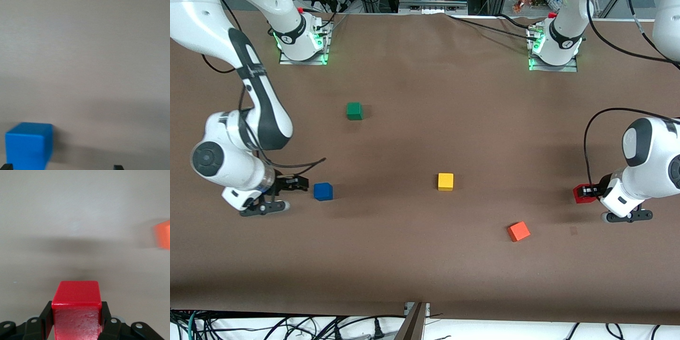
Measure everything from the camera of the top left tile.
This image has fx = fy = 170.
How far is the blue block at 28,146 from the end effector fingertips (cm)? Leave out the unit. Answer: 6.6
